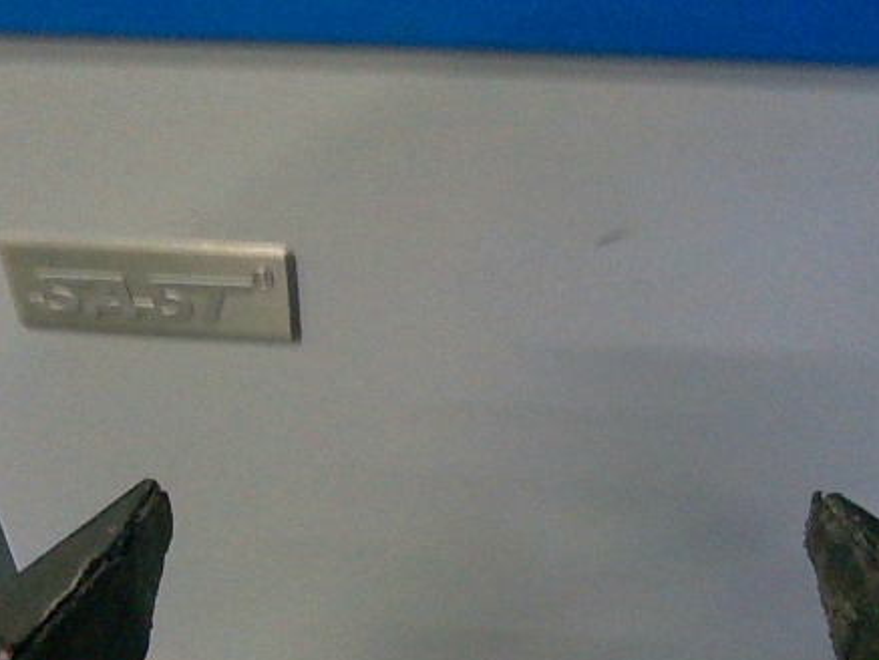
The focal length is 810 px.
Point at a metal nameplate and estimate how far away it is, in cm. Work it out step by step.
Position in the image: (149, 288)
Edges: (8, 286), (297, 293)
Size in the image = √((297 - 8)² + (293 - 286)²) = 289 px
True size ≈ 8.2 cm
Depth = focal length · true size / size in the image = 810 · 8.2 / 289 = 23.0 cm
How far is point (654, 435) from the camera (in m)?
0.22
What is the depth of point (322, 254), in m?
0.20
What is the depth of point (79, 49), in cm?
18.4
